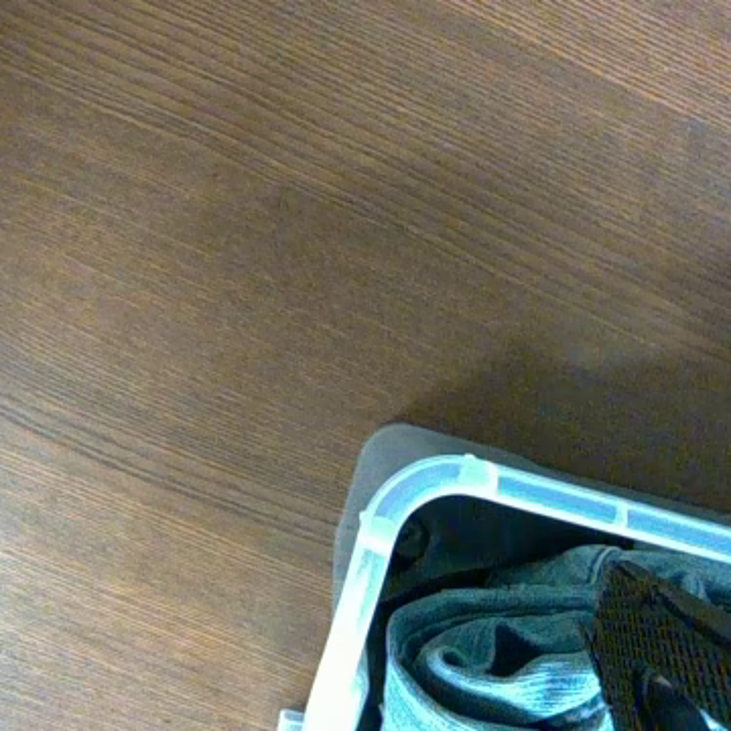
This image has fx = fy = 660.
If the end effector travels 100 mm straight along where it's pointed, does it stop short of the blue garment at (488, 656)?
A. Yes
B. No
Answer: B. No
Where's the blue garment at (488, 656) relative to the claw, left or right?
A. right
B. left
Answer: A. right
